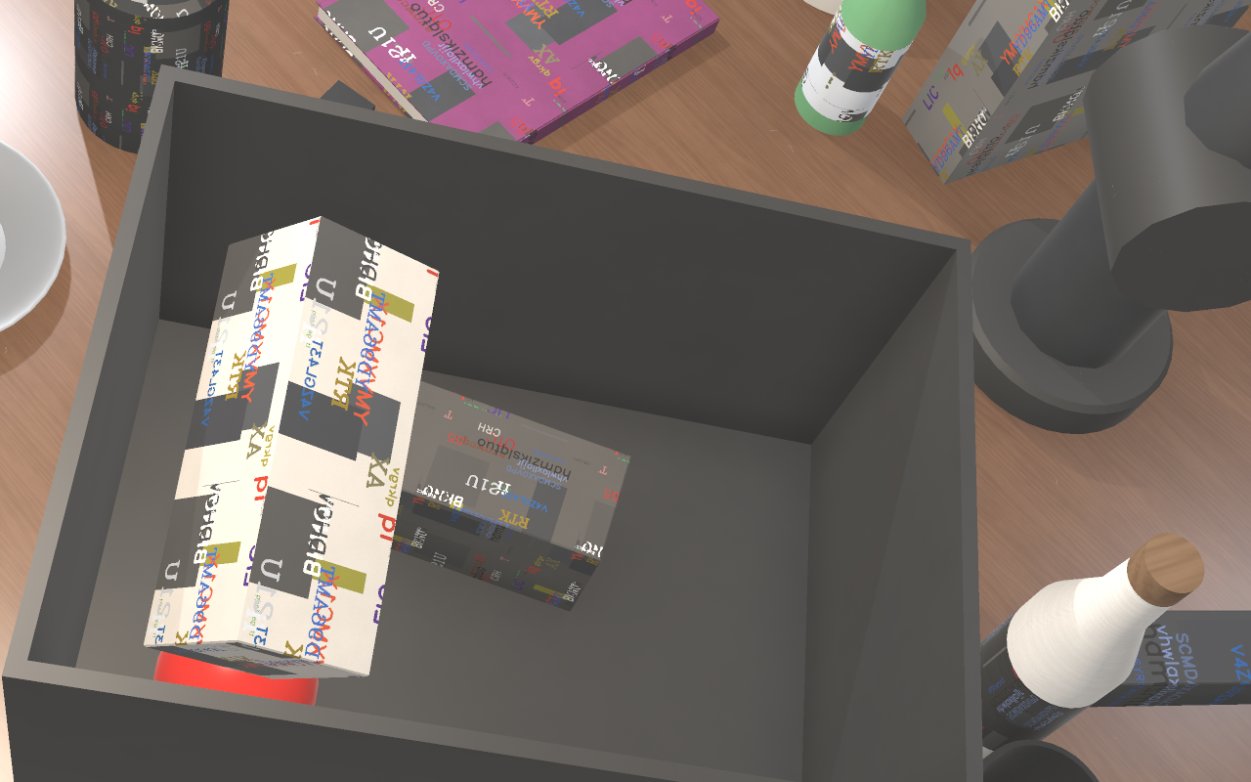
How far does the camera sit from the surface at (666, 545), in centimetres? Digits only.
104.2
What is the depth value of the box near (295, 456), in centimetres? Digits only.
80.8
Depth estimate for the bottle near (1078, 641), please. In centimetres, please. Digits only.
89.2
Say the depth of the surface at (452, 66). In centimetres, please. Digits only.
115.0
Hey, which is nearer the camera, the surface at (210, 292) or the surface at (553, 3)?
surface at (210, 292)
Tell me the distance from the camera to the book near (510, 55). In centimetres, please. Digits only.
116.6
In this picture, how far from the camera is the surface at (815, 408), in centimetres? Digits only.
106.1
